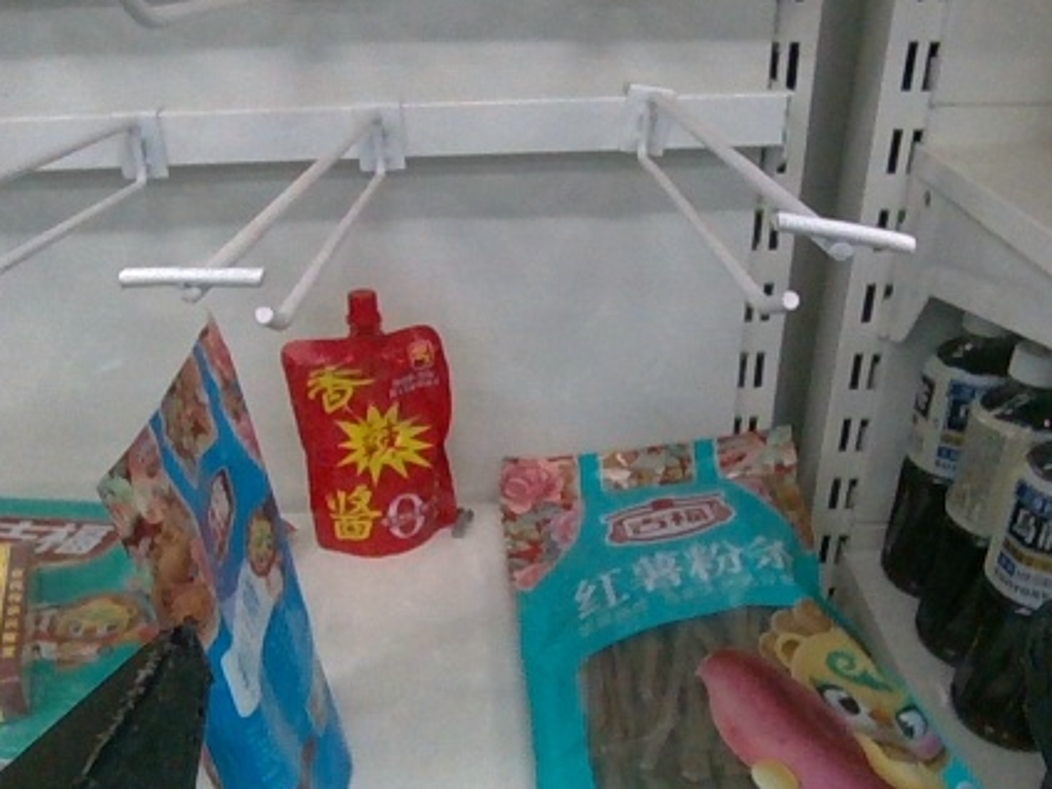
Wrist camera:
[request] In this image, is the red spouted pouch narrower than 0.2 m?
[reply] Yes
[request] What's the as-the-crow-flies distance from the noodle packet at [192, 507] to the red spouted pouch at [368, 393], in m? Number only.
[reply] 0.243
